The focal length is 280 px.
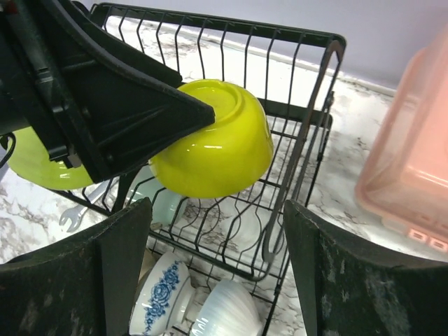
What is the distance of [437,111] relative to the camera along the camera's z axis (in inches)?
8.80

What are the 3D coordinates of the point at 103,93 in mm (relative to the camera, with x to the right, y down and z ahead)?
(-64, -40, 141)

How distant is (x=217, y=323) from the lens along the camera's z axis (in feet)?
1.019

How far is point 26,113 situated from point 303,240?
0.473ft

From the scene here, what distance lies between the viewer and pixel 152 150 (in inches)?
6.69

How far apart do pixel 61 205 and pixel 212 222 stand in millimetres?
326

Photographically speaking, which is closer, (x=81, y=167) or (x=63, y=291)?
(x=63, y=291)

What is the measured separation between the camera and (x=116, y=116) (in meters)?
0.152

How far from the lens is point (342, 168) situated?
0.431 m

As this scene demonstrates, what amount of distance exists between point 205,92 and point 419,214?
0.236 meters

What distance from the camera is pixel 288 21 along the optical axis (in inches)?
16.93

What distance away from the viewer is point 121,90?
0.145 metres

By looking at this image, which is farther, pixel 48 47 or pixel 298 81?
pixel 298 81

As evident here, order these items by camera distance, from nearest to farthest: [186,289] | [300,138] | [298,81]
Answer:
[300,138]
[186,289]
[298,81]

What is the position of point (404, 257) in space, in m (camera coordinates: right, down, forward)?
(0.046, 0.023, 0.070)

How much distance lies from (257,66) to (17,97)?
1.465 ft

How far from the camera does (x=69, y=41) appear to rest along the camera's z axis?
121 mm
